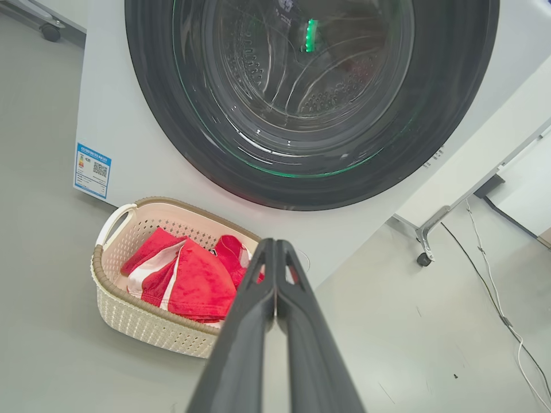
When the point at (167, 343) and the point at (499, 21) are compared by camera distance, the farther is the point at (167, 343).
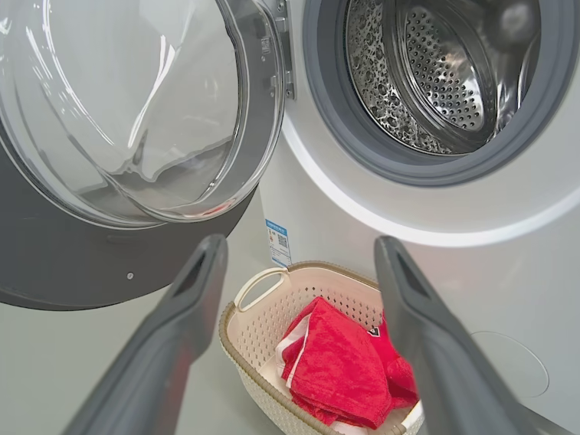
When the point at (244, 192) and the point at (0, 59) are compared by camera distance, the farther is the point at (244, 192).
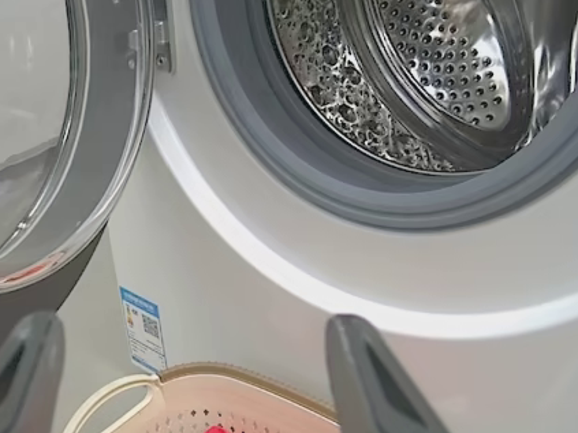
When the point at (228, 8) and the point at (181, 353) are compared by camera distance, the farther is the point at (181, 353).
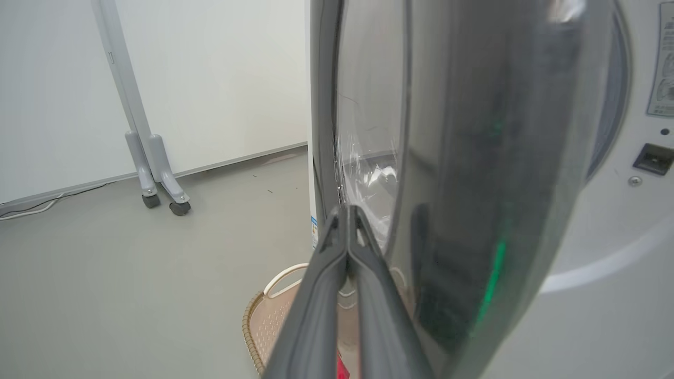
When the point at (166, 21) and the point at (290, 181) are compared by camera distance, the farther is the point at (290, 181).
